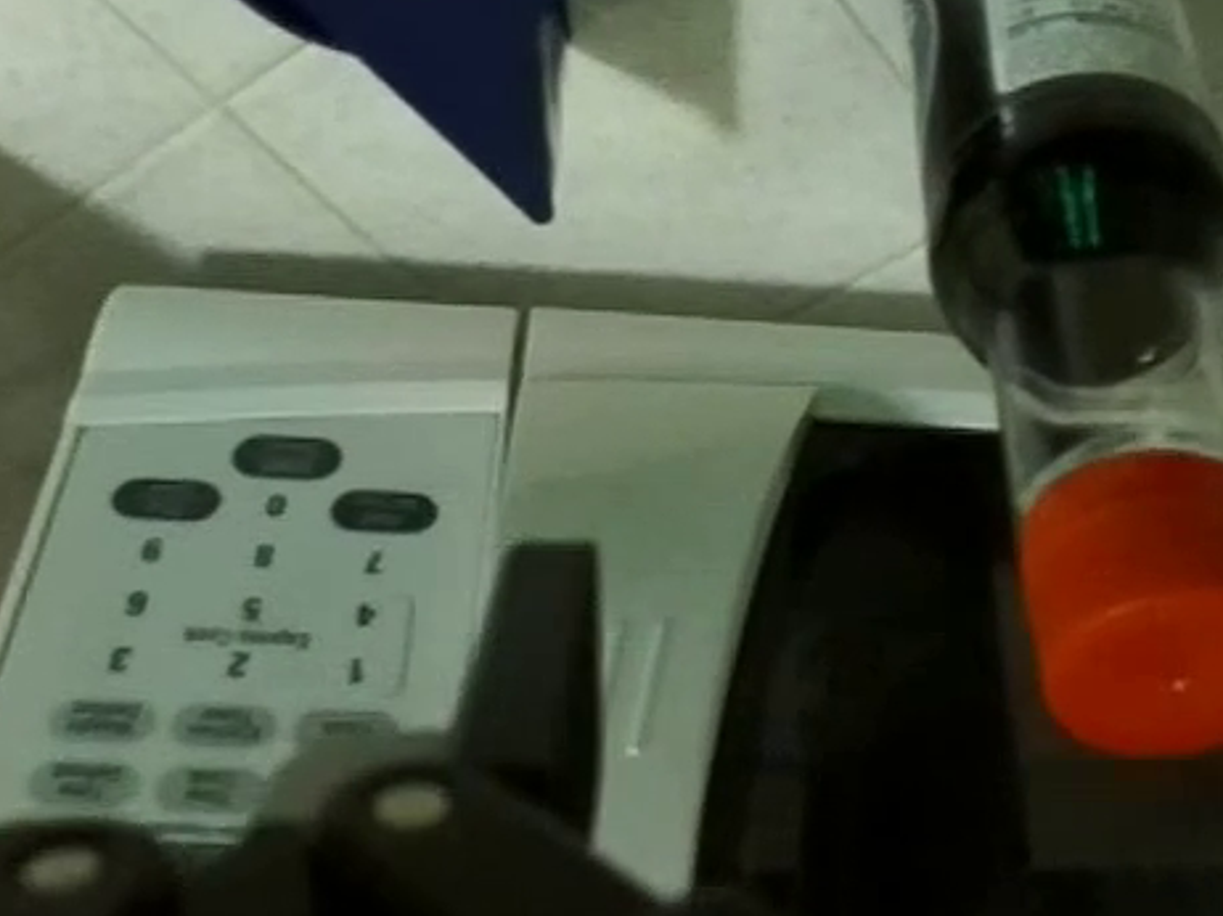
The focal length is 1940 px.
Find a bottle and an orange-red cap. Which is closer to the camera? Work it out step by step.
Bottle: pixel (1081, 183), depth ≈ 27.6 cm
Orange-red cap: pixel (1150, 549), depth ≈ 22.9 cm
Comparison: 22.9 < 27.6
Answer: orange-red cap
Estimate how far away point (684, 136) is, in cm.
39.0
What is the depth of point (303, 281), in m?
0.415
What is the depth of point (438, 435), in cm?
36.3
